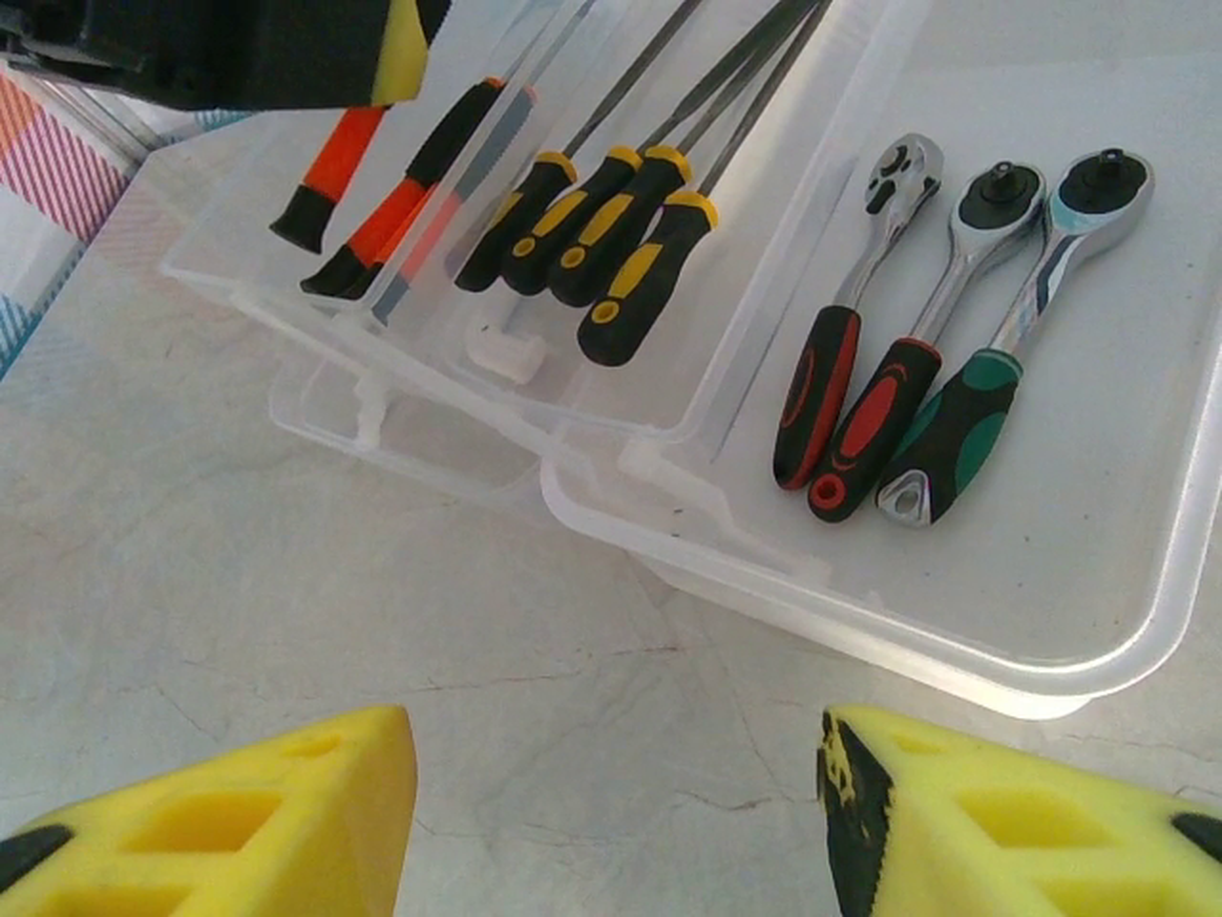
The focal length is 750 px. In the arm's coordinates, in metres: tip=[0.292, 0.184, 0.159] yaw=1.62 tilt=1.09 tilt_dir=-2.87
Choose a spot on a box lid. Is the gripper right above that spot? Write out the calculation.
Box lid: at (401, 409)
Where the gripper would land: (829, 857)
Offset right in the picture ≈ -0.172 m
Offset up in the picture ≈ 0.206 m
Picture right, in the arm's axes = (cos(yaw), sin(yaw)) = (cos(1.62), sin(1.62)) = (-0.049, 0.999)
Picture up, in the arm's axes = (-sin(yaw), cos(yaw)) = (-0.999, -0.049)
Move = offset right × picture right + offset up × picture up = -0.172 × (-0.049, 0.999) + 0.206 × (-0.999, -0.049) = (-0.197, -0.182) m
Target = tip + move = (0.292, 0.184) + (-0.197, -0.182) = (0.095, 0.002) m
Length of the move = √((-0.197)² + (-0.182)²) = 0.268 m
Lined up (within 0.02 m)? 0.268 ≥ 0.02, so no
